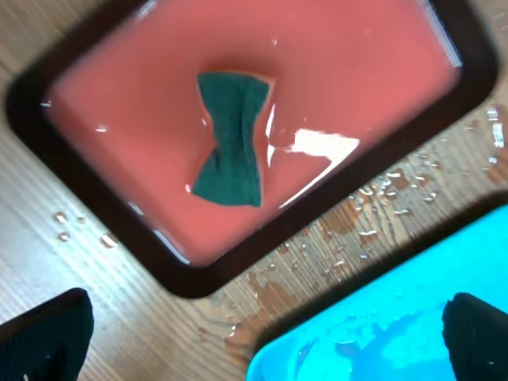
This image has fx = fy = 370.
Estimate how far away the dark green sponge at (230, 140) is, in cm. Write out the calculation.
Physical size ≈ 8.9 cm
Endpoints: (227, 205), (234, 73)
Apparent size = sqrt((234 - 227)^2 + (205 - 73)^2) = 132 px
Depth = focal length * physical size / apparent size = 370 * 8.9 / 132 = 24.9 cm
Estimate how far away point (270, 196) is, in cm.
27.7
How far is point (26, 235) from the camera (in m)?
0.283
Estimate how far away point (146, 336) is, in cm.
31.4
